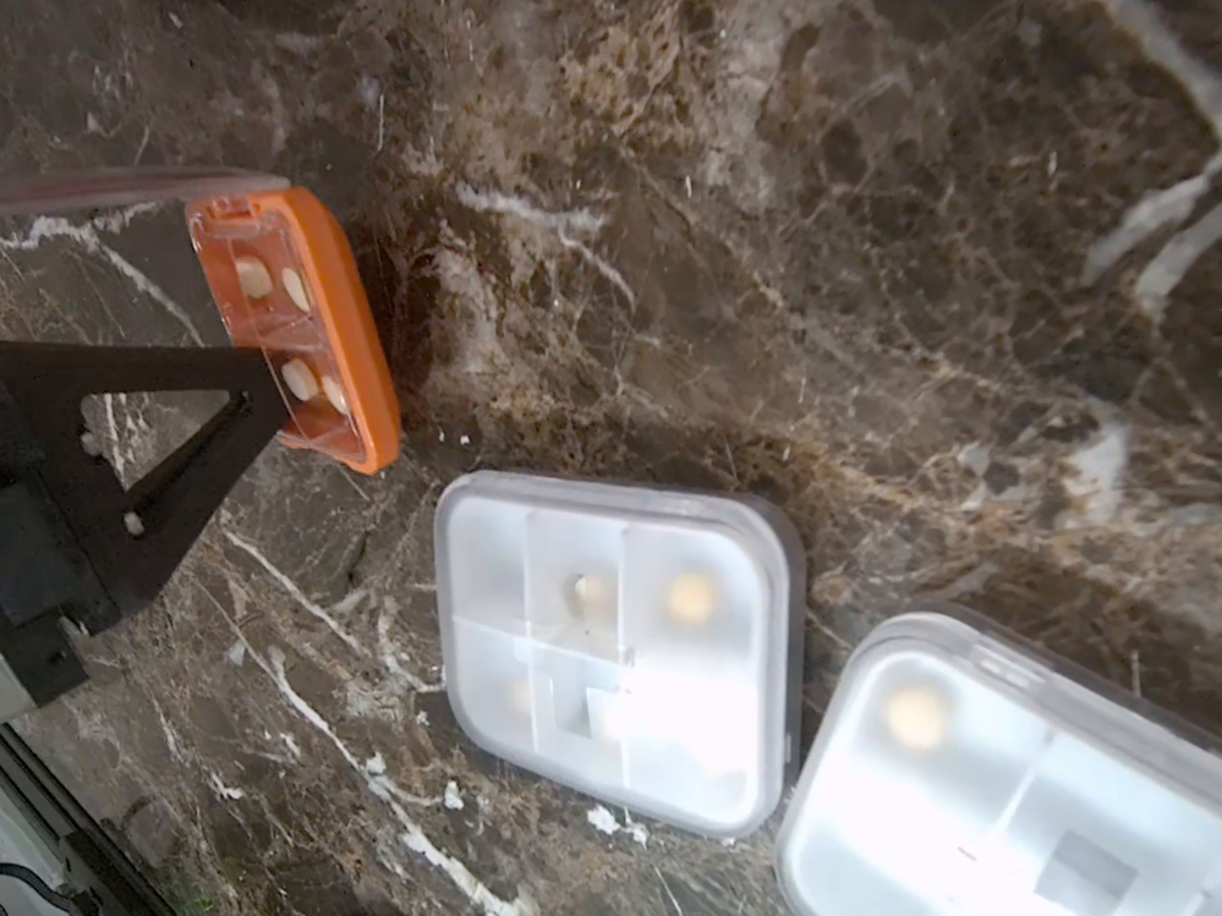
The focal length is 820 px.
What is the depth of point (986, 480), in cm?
15.0
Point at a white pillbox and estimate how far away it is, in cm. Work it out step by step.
Pixel: (615, 656)
Edges: (599, 800), (631, 486)
Size in the image = sqrt((631 - 599)**2 + (800 - 486)**2) = 316 px
Physical size ~ 6.9 cm
Distance from the camera = focal length * physical size / size in the image = 820 * 6.9 / 316 = 17.9 cm
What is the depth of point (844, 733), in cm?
16.0
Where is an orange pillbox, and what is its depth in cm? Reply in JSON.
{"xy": [316, 319], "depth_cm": 21.2}
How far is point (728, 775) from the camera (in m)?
0.174
